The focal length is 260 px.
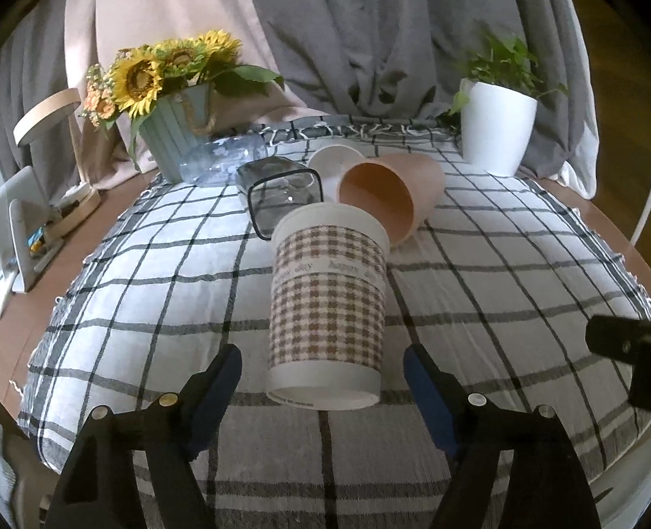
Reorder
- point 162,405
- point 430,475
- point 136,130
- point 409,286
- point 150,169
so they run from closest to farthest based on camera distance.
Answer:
point 162,405
point 430,475
point 409,286
point 136,130
point 150,169

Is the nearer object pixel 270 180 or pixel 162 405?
pixel 162 405

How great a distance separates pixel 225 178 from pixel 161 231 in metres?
0.132

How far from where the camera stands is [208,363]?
146 millimetres

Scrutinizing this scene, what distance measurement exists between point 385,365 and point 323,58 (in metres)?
0.523

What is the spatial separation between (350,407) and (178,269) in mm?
192

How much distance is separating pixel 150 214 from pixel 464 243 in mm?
401

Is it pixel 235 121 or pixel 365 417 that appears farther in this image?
pixel 235 121

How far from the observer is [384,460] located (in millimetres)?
99

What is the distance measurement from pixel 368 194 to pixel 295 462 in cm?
20.8

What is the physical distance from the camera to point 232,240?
0.244 m

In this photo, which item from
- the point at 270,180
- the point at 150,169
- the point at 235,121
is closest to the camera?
the point at 270,180

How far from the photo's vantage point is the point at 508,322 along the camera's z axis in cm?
15.2

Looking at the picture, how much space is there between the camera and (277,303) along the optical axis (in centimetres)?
11.9

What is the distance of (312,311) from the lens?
0.348 ft

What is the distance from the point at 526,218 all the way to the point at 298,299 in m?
0.308

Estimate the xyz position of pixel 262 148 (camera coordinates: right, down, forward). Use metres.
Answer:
(-0.088, -0.164, 0.341)

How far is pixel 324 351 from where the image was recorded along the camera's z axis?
0.096m

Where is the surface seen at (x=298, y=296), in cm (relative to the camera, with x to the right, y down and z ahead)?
(-1.2, 1.4, 11.2)

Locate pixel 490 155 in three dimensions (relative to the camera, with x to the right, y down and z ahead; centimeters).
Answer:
(27.4, -18.5, 35.0)

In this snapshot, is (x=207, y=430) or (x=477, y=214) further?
(x=477, y=214)

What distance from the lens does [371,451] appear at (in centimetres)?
10.4

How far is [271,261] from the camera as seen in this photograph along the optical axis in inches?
8.51
